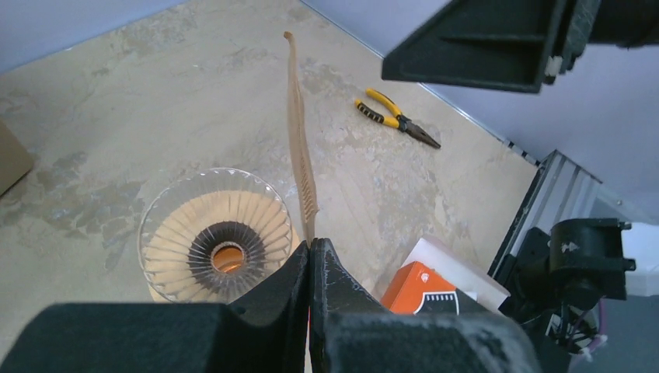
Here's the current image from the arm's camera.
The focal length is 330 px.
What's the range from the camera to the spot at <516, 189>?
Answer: 567mm
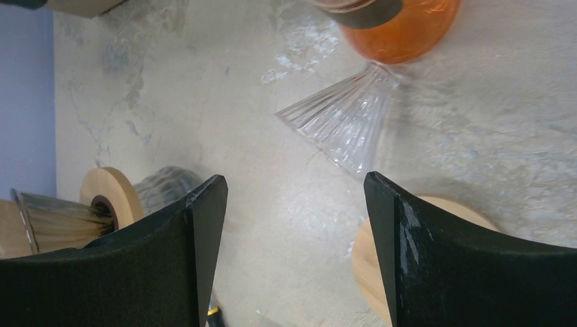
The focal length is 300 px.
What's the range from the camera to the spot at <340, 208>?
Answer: 286mm
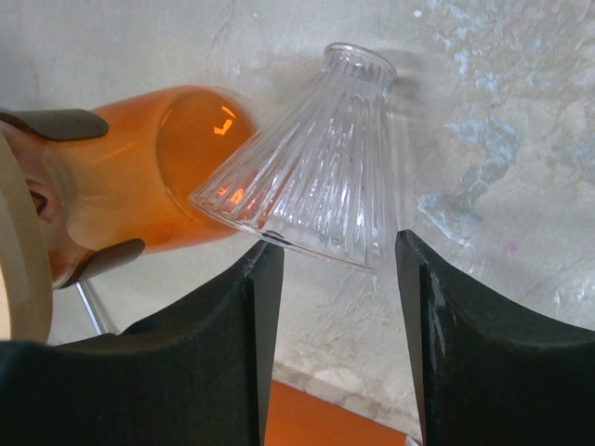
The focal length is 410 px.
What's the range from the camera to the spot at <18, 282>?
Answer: 113mm
